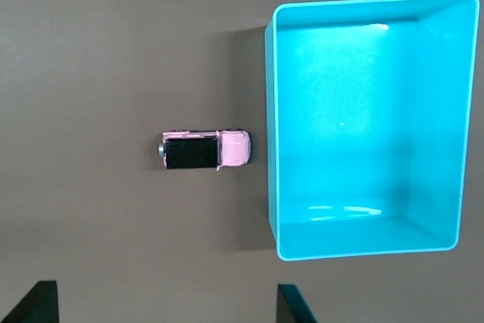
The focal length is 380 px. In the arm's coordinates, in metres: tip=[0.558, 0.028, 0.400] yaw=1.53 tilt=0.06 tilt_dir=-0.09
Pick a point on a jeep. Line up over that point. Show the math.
Jeep: at (205, 151)
Where the gripper would land: (185, 152)
Gap right in the picture ≈ 0.026 m
Gap up in the picture ≈ 0.000 m
Picture right, in the arm's axes = (cos(yaw), sin(yaw)) = (cos(1.53), sin(1.53)) = (0.041, 0.999)
Picture up, in the arm's axes = (-sin(yaw), cos(yaw)) = (-0.999, 0.041)
Move = gap right · picture right + gap up · picture up = 0.026 · (0.041, 0.999) + 0.000 · (-0.999, 0.041) = (0.001, 0.026) m
New position = tip + move = (0.558, 0.028) + (0.001, 0.026) = (0.559, 0.054) m
Length of the move = √(0.001² + 0.026²) = 0.026 m
Lined up before moving (within 0.02 m)? 0.026 ≥ 0.02, so no
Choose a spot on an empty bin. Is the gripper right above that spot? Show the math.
Empty bin: at (272, 133)
Where the gripper would land: (185, 152)
Gap right in the picture ≈ 0.114 m
Gap up in the picture ≈ 0.027 m
Picture right, in the arm's axes = (cos(yaw), sin(yaw)) = (cos(1.53), sin(1.53)) = (0.041, 0.999)
Picture up, in the arm's axes = (-sin(yaw), cos(yaw)) = (-0.999, 0.041)
Move = gap right · picture right + gap up · picture up = 0.114 · (0.041, 0.999) + 0.027 · (-0.999, 0.041) = (-0.022, 0.115) m
New position = tip + move = (0.558, 0.028) + (-0.022, 0.115) = (0.536, 0.143) m
Length of the move = √((-0.022)² + 0.115²) = 0.117 m
Lined up (within 0.02 m)? 0.117 ≥ 0.02, so no
